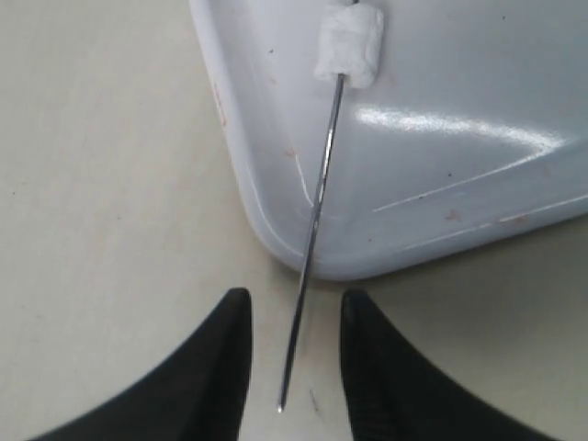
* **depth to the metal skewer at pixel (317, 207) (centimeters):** 14.8
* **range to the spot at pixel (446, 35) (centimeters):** 15.3
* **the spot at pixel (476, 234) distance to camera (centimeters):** 13.0
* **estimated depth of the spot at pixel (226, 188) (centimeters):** 15.6
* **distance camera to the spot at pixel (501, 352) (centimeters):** 13.0
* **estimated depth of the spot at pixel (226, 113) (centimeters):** 15.3
